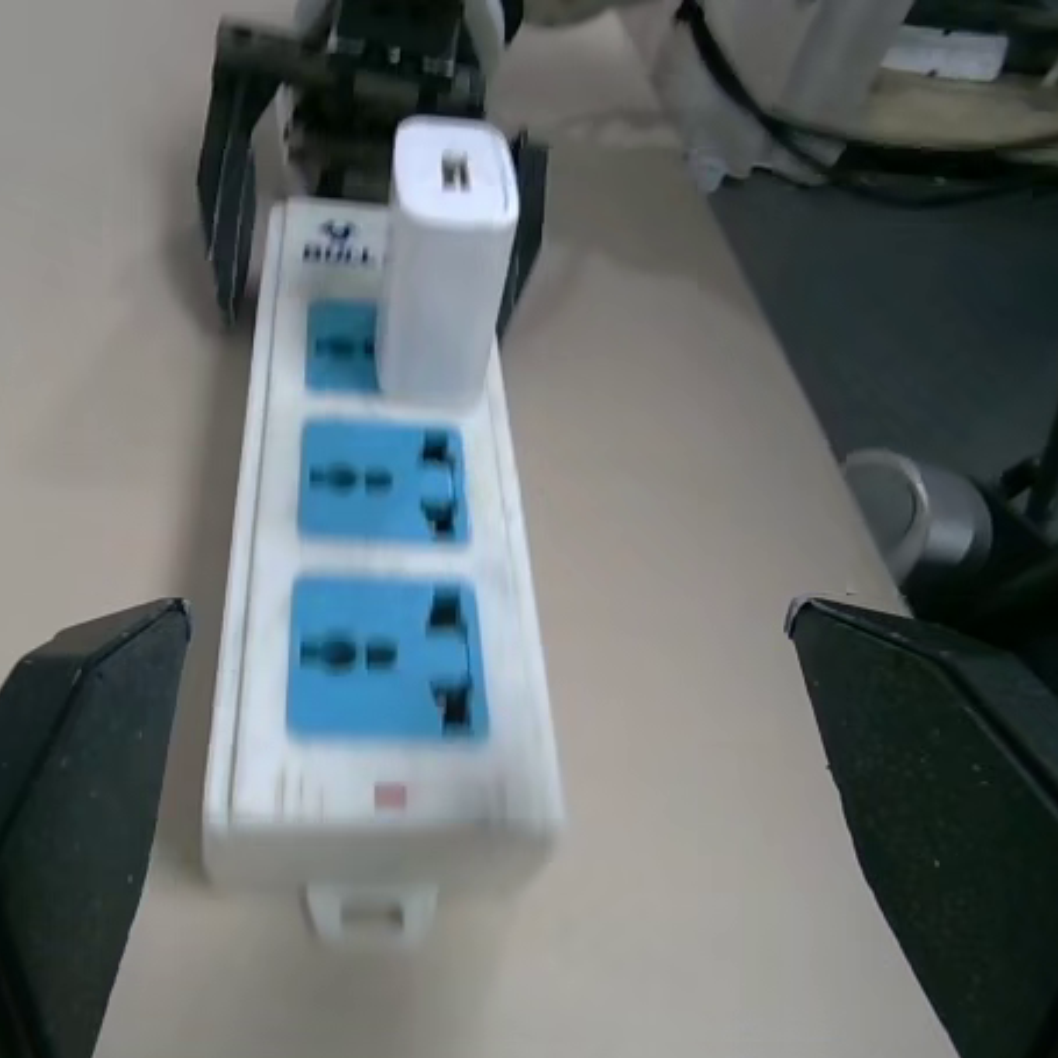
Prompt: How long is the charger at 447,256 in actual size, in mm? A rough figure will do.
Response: 55

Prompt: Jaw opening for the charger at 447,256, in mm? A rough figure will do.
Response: 23

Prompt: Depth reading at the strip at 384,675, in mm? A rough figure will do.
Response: 154

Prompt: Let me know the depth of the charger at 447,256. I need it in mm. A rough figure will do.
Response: 167

